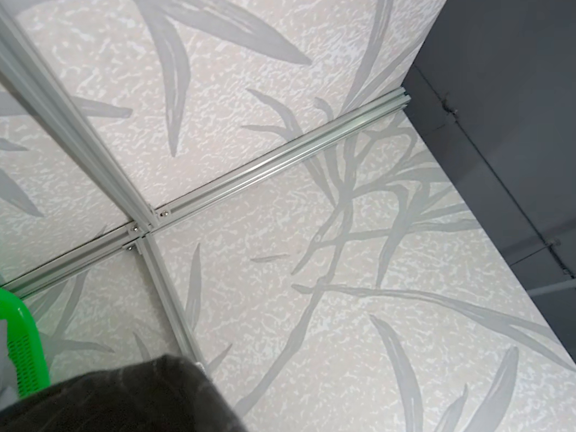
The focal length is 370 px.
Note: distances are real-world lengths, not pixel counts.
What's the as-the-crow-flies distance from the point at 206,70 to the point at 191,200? 28.9 cm
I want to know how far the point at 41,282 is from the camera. 61.9 cm
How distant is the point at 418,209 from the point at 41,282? 73.4 cm
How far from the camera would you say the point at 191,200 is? 70.4 cm
